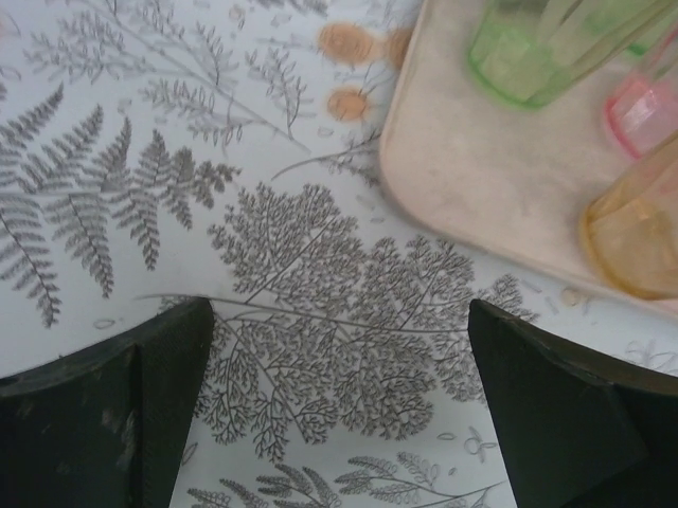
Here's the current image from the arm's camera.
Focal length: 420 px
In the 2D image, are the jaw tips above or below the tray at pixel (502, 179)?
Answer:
In the 2D image, the jaw tips are below the tray at pixel (502, 179).
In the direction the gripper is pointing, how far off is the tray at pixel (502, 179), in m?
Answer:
Around 0.075 m to go.
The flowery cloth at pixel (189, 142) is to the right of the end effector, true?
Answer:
no
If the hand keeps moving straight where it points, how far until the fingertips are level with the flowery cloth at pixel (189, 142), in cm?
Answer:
6.8 cm from the fingertips.
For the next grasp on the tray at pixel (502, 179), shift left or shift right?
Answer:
It's right for the tray at pixel (502, 179).
